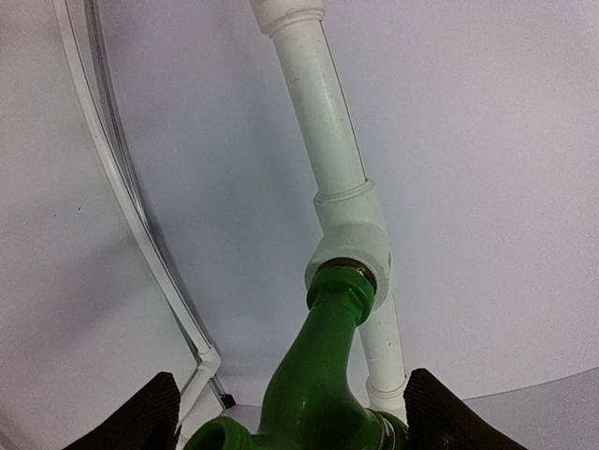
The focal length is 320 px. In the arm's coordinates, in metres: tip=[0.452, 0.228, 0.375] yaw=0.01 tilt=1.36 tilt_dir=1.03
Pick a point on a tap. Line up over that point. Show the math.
Tap: at (314, 376)
Going straight down, the gripper lands at: (299, 387)
Offset right in the picture ≈ -0.005 m, ignoring height (the point only appears right of the landing spot because of the viewpoint)
Offset up in the picture ≈ 0.004 m
Picture right, in the arm's axes = (cos(yaw), sin(yaw)) = (cos(0.01), sin(0.01)) = (1.000, 0.010)
Picture up, in the arm's axes = (-sin(yaw), cos(yaw)) = (-0.010, 1.000)
Move = offset right × picture right + offset up × picture up = -0.005 × (1.000, 0.010) + 0.004 × (-0.010, 1.000) = (-0.005, 0.004) m
New position = tip + move = (0.452, 0.228) + (-0.005, 0.004) = (0.447, 0.232) m
Length of the move = √((-0.005)² + 0.004²) = 0.006 m
Lined up to begin with (within 0.02 m)? 0.006 < 0.02, so yes
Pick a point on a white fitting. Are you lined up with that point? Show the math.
White fitting: at (355, 239)
Going straight down, the gripper lands at: (299, 387)
Offset right in the picture ≈ 0.032 m
Offset up in the picture ≈ 0.065 m
Picture right, in the arm's axes = (cos(yaw), sin(yaw)) = (cos(0.01), sin(0.01)) = (1.000, 0.010)
Picture up, in the arm's axes = (-sin(yaw), cos(yaw)) = (-0.010, 1.000)
Move = offset right × picture right + offset up × picture up = 0.032 × (1.000, 0.010) + 0.065 × (-0.010, 1.000) = (0.031, 0.065) m
New position = tip + move = (0.452, 0.228) + (0.031, 0.065) = (0.483, 0.293) m
Length of the move = √(0.031² + 0.065²) = 0.072 m
Lined up (within 0.02 m)? 0.072 ≥ 0.02, so no
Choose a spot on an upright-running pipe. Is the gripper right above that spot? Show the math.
Upright-running pipe: at (318, 104)
Going straight down, the gripper lands at: (299, 387)
Offset right in the picture ≈ -0.008 m, ignoring height (the point only appears right of the landing spot because of the viewpoint)
Offset up in the picture ≈ 0.116 m
Picture right, in the arm's axes = (cos(yaw), sin(yaw)) = (cos(0.01), sin(0.01)) = (1.000, 0.010)
Picture up, in the arm's axes = (-sin(yaw), cos(yaw)) = (-0.010, 1.000)
Move = offset right × picture right + offset up × picture up = -0.008 × (1.000, 0.010) + 0.116 × (-0.010, 1.000) = (-0.009, 0.116) m
New position = tip + move = (0.452, 0.228) + (-0.009, 0.116) = (0.443, 0.344) m
Length of the move = √((-0.009)² + 0.116²) = 0.116 m
Lined up (within 0.02 m)? 0.116 ≥ 0.02, so no
